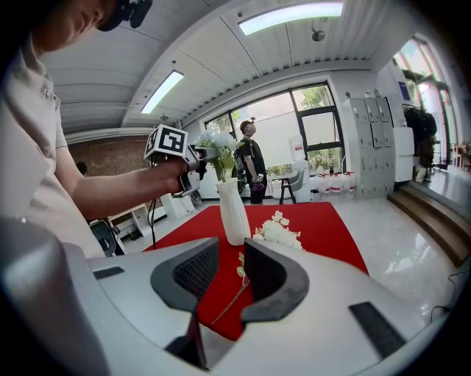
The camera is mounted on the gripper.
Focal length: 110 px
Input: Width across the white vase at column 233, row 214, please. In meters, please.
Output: I'd put it at 0.08 m.
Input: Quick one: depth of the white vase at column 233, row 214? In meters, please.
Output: Roughly 0.36 m from the viewpoint.
